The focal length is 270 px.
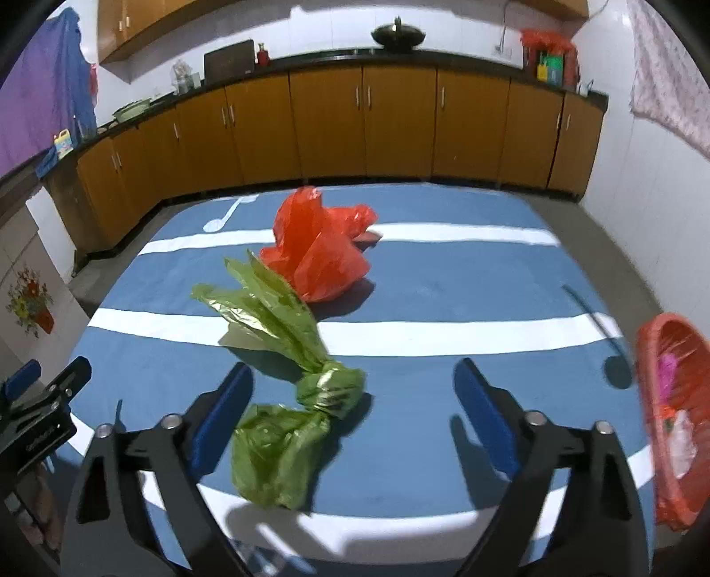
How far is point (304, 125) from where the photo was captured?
49.86 inches

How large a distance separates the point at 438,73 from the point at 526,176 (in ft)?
2.687

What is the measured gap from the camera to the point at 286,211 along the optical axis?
0.169 m

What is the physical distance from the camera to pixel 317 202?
0.160 metres

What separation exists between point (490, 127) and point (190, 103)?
1716 mm

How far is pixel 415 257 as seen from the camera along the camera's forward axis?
0.244m

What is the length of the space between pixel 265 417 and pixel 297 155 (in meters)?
1.539

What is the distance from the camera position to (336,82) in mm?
1092

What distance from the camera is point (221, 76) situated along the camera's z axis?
52.86 inches

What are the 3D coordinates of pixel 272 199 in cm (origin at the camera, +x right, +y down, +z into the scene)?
(-11.4, -12.3, 35.2)

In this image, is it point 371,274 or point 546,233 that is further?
point 546,233

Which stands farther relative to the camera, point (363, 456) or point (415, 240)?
point (415, 240)

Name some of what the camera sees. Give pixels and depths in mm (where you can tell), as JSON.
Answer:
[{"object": "scrunched red-orange plastic bag", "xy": [320, 253], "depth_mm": 170}, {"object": "red plastic basket", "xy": [675, 417]}, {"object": "crumpled green plastic bag", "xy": [331, 388], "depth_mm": 128}]

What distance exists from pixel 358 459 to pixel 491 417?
8.5cm

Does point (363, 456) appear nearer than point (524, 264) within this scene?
Yes

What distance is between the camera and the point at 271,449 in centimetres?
10.5

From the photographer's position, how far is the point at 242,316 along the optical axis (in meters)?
0.144

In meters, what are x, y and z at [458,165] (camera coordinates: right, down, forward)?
(0.591, -0.706, 1.375)
